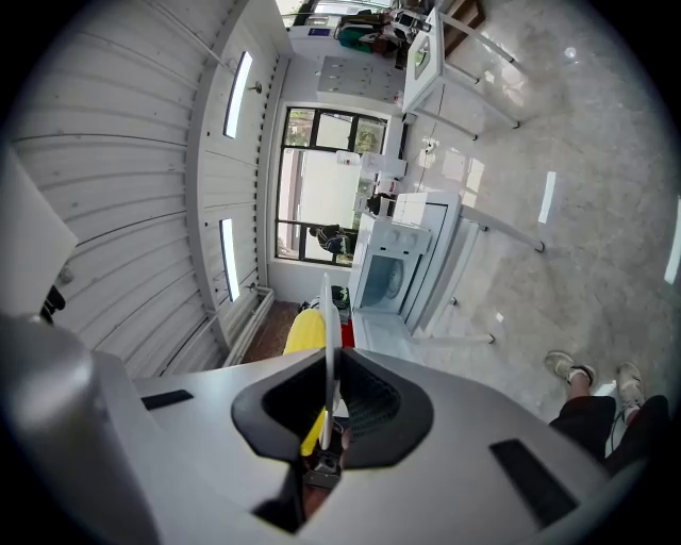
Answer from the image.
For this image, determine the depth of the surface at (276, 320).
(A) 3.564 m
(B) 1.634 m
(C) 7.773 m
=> (A)
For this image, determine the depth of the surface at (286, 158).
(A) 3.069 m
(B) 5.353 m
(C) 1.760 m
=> (A)
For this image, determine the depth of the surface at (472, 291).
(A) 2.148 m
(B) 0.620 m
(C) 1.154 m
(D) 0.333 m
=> (C)
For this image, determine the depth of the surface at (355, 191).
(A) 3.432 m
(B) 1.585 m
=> (A)
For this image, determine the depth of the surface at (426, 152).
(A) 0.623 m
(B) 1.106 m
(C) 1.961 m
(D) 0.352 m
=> (C)
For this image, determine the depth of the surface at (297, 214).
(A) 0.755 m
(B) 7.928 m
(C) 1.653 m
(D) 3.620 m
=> (D)
